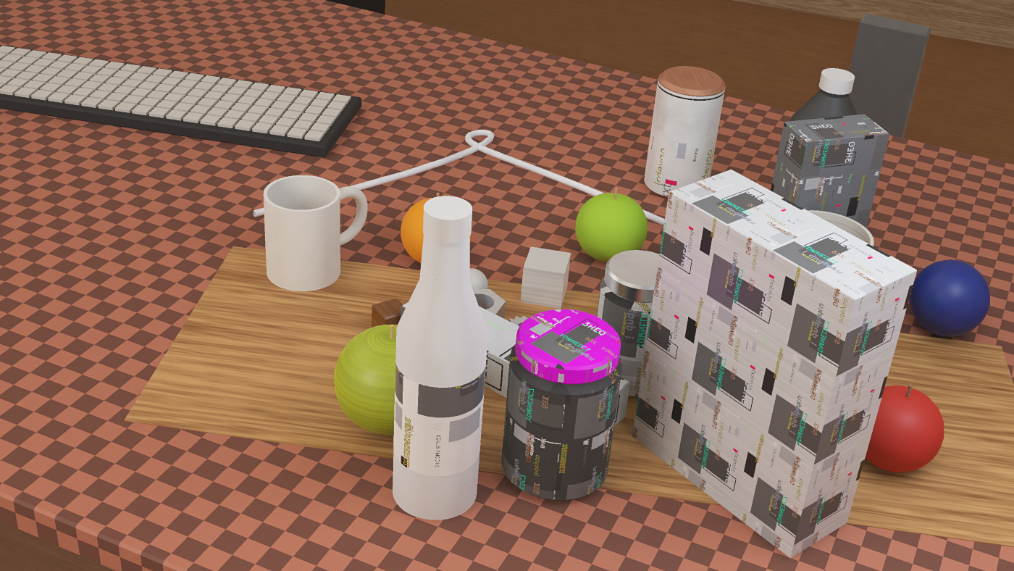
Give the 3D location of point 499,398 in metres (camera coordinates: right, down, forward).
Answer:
(-0.006, 0.089, 1.020)

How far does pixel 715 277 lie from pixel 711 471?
0.498 ft

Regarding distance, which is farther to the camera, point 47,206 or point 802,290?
point 47,206

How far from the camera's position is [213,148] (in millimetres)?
1346

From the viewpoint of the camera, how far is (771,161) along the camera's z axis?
1407 mm

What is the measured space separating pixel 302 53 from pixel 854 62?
2.269 meters

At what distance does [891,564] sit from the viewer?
89.4cm

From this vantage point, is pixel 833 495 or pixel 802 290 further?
pixel 833 495

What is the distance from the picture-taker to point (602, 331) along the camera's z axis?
0.897 meters

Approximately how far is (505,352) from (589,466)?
0.463 ft

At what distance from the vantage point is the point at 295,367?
1.037m

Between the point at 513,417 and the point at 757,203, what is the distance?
0.222 m

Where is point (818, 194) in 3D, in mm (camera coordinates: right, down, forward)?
(272, -79, 1133)

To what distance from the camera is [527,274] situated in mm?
1123

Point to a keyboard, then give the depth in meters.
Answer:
(174, 101), 1.395 meters

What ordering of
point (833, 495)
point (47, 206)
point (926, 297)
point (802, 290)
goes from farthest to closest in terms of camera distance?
point (47, 206) → point (926, 297) → point (833, 495) → point (802, 290)

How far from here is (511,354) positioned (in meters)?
0.899

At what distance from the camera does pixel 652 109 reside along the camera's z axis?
4.925 feet
